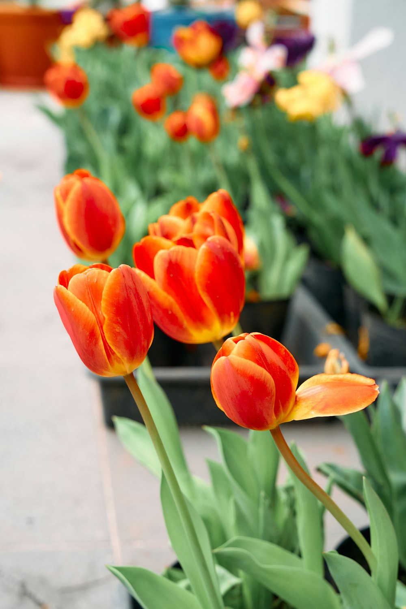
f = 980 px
[request] Work out how far the blue container is from the camera's viewpoint.
[A] 3.26 m [B] 0.49 m [C] 1.73 m [D] 0.92 m
[reply] [A]
[request] Determine the distance from the green leaf at [308, 521] to the tulip stem at [322, 497].
[A] 0.22 m [B] 0.11 m [C] 0.43 m
[reply] [B]
[request] Tell me if the green leaf at [308, 521] is nearer to the camera than 1 m.
[A] No [B] Yes
[reply] [B]
[request] Depth of the tulip stem at [322, 497] from the viewer?
[A] 0.56 m [B] 0.15 m [C] 0.29 m [D] 0.08 m
[reply] [A]
[request] Estimate the distance between the camera and the orange tulip at [275, 383].
[A] 0.53 m [B] 1.09 m
[reply] [A]
